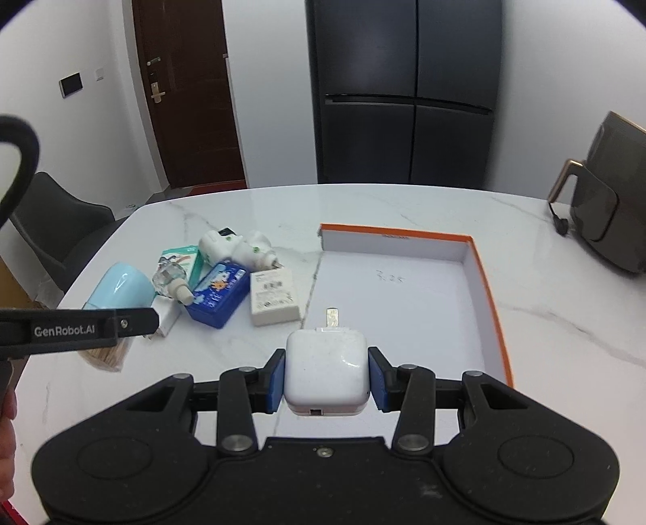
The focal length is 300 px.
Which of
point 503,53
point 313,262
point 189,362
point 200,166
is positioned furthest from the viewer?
point 200,166

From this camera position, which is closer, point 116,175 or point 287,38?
point 287,38

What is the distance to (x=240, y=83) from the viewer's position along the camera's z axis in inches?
41.98

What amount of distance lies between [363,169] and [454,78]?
2.100 ft

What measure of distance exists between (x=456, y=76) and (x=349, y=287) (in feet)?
4.05

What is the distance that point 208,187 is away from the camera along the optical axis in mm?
2321

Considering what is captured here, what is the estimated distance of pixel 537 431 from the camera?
5.1cm

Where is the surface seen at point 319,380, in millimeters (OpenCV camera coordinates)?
(-2, 40, 119)

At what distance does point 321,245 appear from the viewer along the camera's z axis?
0.47 metres

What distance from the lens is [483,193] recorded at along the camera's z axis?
619 mm

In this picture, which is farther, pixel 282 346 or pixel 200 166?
pixel 200 166

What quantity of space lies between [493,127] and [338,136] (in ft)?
2.63

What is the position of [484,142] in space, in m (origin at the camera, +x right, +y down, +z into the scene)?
(0.777, -0.690, 1.213)

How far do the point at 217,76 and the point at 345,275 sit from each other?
2119 millimetres

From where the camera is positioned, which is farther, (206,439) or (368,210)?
(368,210)

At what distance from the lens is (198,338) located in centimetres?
36.2

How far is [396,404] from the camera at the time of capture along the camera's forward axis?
96 mm

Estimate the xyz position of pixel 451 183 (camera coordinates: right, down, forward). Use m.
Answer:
(0.645, -0.511, 1.393)

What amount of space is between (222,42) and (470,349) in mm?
2312

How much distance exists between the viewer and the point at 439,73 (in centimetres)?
101.8

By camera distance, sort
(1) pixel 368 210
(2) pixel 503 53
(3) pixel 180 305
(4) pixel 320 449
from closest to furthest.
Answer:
(4) pixel 320 449, (3) pixel 180 305, (1) pixel 368 210, (2) pixel 503 53

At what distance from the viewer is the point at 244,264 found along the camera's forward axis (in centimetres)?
41.9

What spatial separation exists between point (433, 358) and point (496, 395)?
26.1 centimetres
